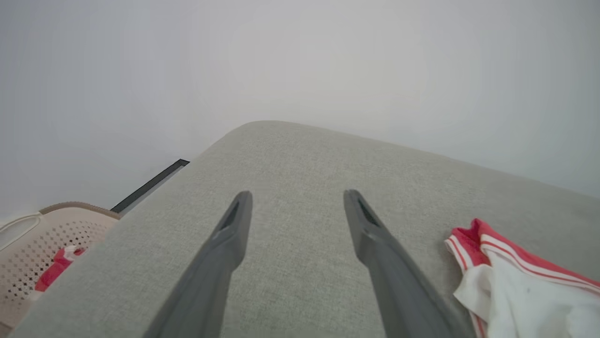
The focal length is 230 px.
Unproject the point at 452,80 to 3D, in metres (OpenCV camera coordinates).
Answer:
(0.344, -0.181, 0.505)

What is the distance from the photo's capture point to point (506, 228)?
26.0 centimetres

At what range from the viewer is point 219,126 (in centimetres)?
77.1

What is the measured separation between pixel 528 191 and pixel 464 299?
0.273 meters

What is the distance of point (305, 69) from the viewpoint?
1.922 ft

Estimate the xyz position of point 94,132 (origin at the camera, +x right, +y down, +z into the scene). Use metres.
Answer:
(-0.562, -0.079, 0.619)

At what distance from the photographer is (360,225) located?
0.267ft

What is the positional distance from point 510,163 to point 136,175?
1.120 metres

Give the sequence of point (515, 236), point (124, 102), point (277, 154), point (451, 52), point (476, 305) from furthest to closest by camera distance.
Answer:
point (124, 102), point (451, 52), point (277, 154), point (515, 236), point (476, 305)

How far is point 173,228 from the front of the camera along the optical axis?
0.241 meters

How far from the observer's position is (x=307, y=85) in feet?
1.985

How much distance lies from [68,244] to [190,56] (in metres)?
0.575

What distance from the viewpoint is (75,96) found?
55.0cm

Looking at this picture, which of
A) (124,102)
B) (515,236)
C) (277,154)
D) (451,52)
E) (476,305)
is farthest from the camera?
(124,102)

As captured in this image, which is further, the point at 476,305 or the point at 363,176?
the point at 363,176

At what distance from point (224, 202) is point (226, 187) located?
2.8 centimetres

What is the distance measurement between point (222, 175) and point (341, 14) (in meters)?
0.432

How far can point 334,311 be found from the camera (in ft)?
0.587

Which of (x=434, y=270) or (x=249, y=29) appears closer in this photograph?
(x=434, y=270)

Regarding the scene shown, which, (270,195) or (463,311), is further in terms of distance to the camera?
(270,195)

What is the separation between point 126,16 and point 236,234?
2.555 feet

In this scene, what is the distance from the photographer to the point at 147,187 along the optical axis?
0.851 m

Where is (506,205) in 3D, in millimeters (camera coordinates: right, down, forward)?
(279, 60, 298)
